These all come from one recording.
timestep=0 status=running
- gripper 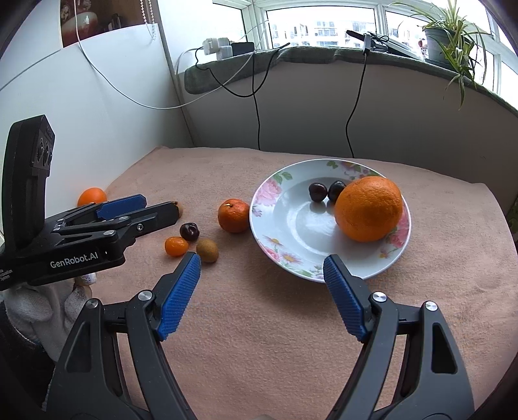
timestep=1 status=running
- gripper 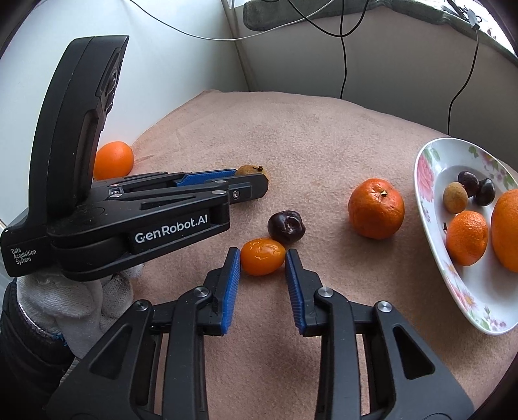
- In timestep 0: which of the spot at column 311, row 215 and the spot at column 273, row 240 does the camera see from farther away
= spot at column 311, row 215
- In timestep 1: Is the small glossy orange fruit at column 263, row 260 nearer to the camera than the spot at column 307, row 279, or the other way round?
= spot at column 307, row 279
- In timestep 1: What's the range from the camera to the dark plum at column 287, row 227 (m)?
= 0.129
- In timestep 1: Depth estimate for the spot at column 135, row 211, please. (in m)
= 0.063
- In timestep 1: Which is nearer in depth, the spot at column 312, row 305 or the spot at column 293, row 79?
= spot at column 312, row 305
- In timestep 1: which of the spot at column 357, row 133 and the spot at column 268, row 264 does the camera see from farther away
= spot at column 357, row 133
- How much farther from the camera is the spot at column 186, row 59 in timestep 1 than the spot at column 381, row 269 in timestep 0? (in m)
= 0.174
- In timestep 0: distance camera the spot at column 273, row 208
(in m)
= 0.232
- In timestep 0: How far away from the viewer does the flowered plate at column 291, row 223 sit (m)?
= 0.229
